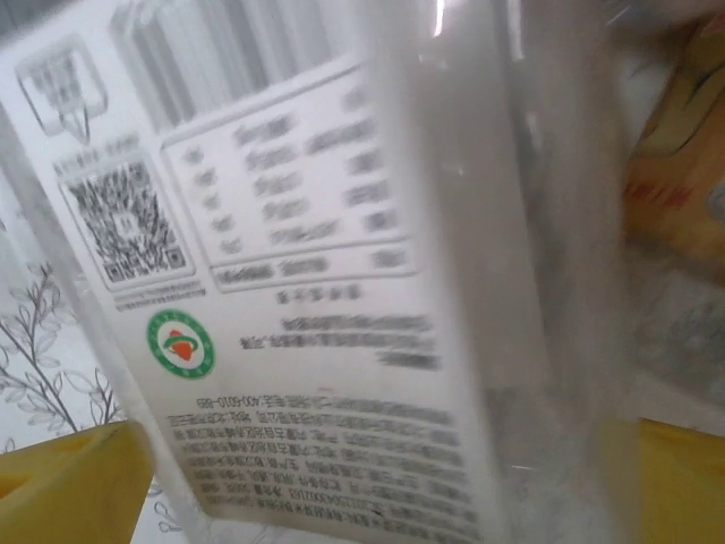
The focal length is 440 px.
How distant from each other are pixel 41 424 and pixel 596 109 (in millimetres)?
179

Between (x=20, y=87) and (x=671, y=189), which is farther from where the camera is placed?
(x=671, y=189)

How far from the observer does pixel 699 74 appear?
9.3 cm

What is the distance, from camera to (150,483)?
9.4cm

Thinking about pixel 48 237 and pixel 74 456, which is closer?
pixel 74 456

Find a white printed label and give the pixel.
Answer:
(284, 283)

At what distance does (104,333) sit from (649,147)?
0.145 m

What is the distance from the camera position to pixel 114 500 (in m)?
0.081

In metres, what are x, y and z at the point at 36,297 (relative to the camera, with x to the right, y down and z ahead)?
(-0.087, 0.007, 0.116)

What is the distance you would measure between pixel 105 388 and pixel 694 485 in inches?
5.34

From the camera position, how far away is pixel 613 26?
0.369 feet

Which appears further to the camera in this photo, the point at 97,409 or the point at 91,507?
the point at 97,409

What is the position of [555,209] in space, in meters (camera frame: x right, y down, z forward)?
(0.056, -0.019, 0.131)

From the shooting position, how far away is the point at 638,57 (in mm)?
117

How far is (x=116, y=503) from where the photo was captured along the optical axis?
82 mm

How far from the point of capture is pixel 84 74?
5.9 centimetres

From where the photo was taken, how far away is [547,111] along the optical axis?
0.409 ft
